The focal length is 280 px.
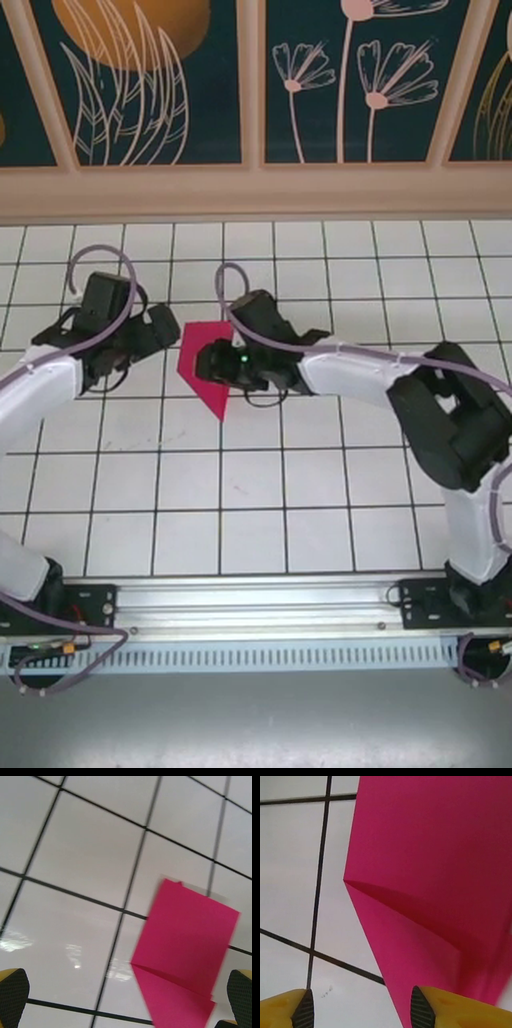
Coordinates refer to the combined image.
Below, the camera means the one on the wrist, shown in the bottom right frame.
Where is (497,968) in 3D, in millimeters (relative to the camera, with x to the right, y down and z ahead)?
(46, 28, 120)

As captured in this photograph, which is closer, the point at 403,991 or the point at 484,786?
the point at 484,786

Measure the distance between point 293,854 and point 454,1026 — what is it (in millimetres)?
159

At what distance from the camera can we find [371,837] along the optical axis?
0.153 m

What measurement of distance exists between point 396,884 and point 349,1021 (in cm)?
8.9

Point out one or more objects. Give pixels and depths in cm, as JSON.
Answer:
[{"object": "paper plane", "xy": [447, 848], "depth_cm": 13.0}]

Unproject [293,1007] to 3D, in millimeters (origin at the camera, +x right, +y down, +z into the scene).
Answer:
(-25, 29, 73)

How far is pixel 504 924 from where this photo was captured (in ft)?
0.389

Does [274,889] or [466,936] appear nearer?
[466,936]

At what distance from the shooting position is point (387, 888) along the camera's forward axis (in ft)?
0.485

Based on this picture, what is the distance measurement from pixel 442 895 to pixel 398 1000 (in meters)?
0.060

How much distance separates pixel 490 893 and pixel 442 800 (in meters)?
0.048

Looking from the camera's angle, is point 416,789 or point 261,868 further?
point 261,868

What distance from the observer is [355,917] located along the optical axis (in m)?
0.161

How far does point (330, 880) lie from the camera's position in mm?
171

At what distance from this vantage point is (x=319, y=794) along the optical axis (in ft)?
0.570

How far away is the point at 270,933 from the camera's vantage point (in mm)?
206

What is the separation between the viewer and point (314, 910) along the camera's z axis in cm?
18.0
